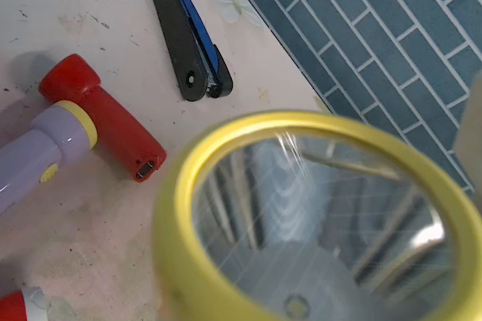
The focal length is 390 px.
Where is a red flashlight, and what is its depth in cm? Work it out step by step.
Pixel: (71, 81)
Edge pixels: (53, 68), (155, 170)
Span in pixels = √((155 − 53)² + (170 − 68)²) = 144 px
Real span ≈ 11.9 cm
Distance = focal length × real span ÷ span in pixels = 390 × 11.9 ÷ 144 = 32.2 cm
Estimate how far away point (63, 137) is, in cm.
30.5
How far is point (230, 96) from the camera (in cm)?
50.5
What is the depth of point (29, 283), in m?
0.28
